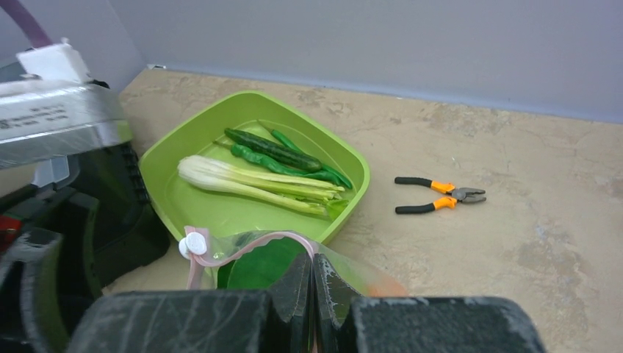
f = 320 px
what's the real distance the lime-green tray at x=221, y=213 to the table at x=514, y=221
approx 471 mm
Quick one: depth of the lime-green tray at x=221, y=213?
553 mm.
If I'm looking through this camera, how far away is the spot at x=53, y=96?
Depth: 113 mm.
Which is nearest the camera out of the table at x=514, y=221 and the spot at x=405, y=120?
Should be the table at x=514, y=221.
Taking 1200 mm as the threshold, is the bok choy at x=250, y=183 beyond it from the camera? Write 1 for yes and 0 for no.
0
Estimate the true distance between the bok choy at x=250, y=183 and the spot at x=53, y=96.
I get 441 mm.
Estimate the camera's range to the spot at x=527, y=179.
Its depth is about 518 mm.
